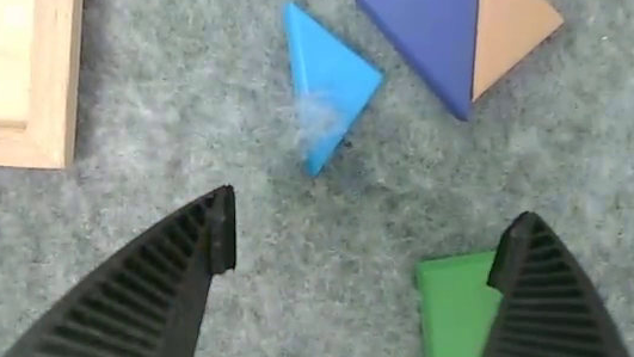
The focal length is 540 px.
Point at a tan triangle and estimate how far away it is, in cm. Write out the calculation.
Location: (511, 17)
Opposite edges: (477, 16), (563, 22)
Size in the image = √((563 − 477)² + (22 − 16)²) = 86 px
Actual size ≈ 2.5 cm
Distance from the camera = focal length × actual size ÷ size in the image = 540 × 2.5 ÷ 86 = 15.7 cm
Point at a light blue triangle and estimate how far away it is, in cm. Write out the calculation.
Location: (326, 82)
Opposite edges: (293, 89), (383, 77)
Size in the image = √((383 − 293)² + (89 − 77)²) = 91 px
Actual size ≈ 2.5 cm
Distance from the camera = focal length × actual size ÷ size in the image = 540 × 2.5 ÷ 91 = 14.8 cm
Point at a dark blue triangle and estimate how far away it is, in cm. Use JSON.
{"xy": [435, 6], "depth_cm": 15.0}
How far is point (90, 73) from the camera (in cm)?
15.1
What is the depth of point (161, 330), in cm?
8.5
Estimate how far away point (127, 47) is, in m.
0.151
